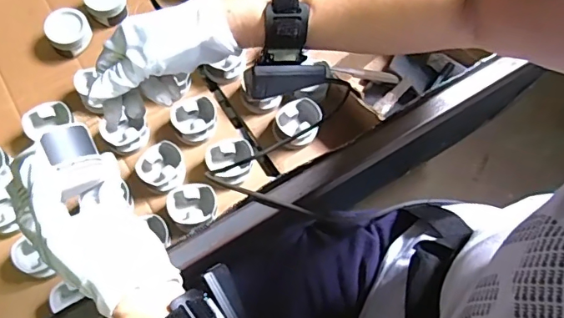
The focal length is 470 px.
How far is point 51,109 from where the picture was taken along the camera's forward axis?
2.457ft

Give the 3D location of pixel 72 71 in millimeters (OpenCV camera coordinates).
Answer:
(-381, -159, 828)

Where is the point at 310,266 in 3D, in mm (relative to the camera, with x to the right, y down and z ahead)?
(28, 107, 478)

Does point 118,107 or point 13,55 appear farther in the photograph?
point 13,55

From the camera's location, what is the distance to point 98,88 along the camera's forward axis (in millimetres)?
402

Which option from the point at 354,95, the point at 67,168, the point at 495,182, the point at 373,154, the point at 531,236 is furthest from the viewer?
the point at 495,182

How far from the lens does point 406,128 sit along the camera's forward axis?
47.7cm

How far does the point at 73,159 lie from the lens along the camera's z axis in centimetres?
37.9

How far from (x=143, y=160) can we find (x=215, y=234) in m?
0.39

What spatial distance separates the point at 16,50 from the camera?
83.2 cm

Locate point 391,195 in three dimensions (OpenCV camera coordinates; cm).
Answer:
(25.4, 8.6, 114.7)

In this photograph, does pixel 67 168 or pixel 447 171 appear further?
pixel 447 171

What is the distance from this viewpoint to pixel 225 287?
1.292ft

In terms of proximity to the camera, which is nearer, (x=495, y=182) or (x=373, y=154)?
(x=373, y=154)

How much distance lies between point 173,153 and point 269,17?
419 millimetres

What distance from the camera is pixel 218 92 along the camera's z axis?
858 mm

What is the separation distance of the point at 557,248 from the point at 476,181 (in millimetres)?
1017

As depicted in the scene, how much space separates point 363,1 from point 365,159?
14.9 centimetres

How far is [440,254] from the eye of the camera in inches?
15.92

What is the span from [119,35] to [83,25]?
1.617ft

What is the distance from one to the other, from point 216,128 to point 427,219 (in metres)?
0.43

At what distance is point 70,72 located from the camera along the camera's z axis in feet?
2.71

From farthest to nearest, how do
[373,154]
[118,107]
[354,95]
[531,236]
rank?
[354,95] → [373,154] → [118,107] → [531,236]
